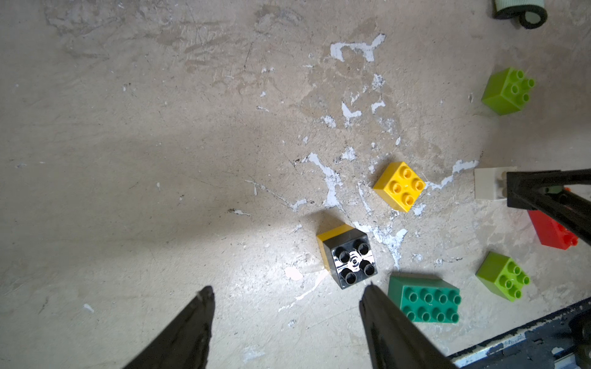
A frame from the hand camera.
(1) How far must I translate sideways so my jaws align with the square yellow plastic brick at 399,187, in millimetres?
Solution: 95 millimetres right, approximately.
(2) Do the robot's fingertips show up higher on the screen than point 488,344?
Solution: Yes.
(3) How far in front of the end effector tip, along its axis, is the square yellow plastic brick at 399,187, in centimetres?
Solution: 10.2 centimetres.
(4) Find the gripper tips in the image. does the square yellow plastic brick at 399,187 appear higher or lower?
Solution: The square yellow plastic brick at 399,187 is higher in the image.
